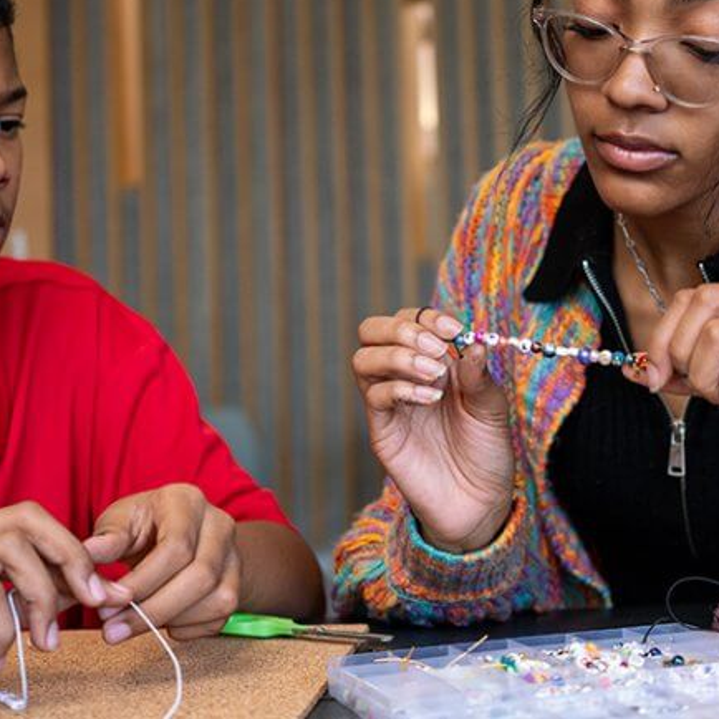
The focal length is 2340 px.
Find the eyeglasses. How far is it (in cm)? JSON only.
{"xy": [661, 57], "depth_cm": 136.0}
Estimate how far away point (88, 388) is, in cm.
150.8
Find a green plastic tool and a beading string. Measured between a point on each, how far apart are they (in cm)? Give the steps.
Green plastic tool: at (290, 630), depth ≈ 127.7 cm
Beading string: at (552, 350), depth ≈ 128.9 cm
Gap across the image ≈ 20.9 cm
Depth gap = 128.9 - 127.7 = 1.2 cm
Straight-line distance = √(gap across the image² + depth gap²) = √(20.9² + 1.2²) = 20.9 cm
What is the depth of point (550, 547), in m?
1.505
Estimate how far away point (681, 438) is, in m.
1.452
